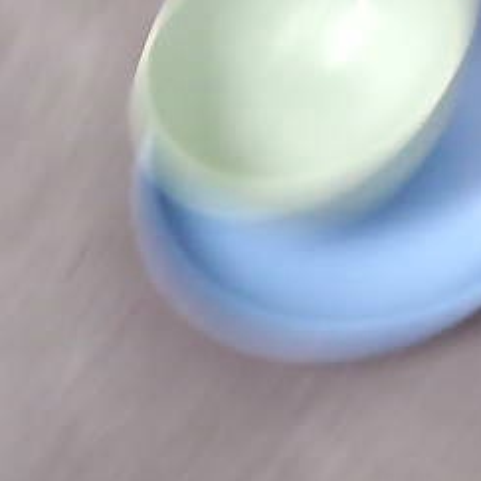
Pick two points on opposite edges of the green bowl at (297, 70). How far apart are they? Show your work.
True size ≈ 13.6 cm
Opposite edges: (141, 61), (462, 61)
Apparent size = 462 − 141 = 321 px
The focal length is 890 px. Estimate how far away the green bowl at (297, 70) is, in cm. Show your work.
Distance from the camera = focal length × true size / apparent size = 890 × 13.6 / 321 = 37.7 cm
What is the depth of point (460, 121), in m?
0.389
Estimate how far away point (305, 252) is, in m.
0.385
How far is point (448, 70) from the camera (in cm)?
34.1
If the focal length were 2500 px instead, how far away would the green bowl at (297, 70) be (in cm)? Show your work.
Distance from the camera = focal length × true size / apparent size = 2500 × 13.6 / 321 = 105.9 cm
